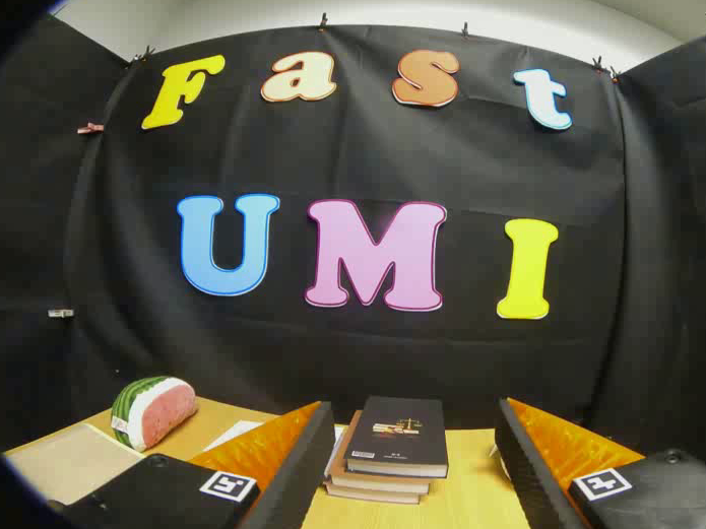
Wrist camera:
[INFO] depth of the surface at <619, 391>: 722 millimeters
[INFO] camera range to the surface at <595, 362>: 782 millimeters
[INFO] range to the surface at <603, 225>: 789 millimeters
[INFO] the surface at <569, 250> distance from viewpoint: 798 millimeters
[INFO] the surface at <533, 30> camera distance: 851 millimeters
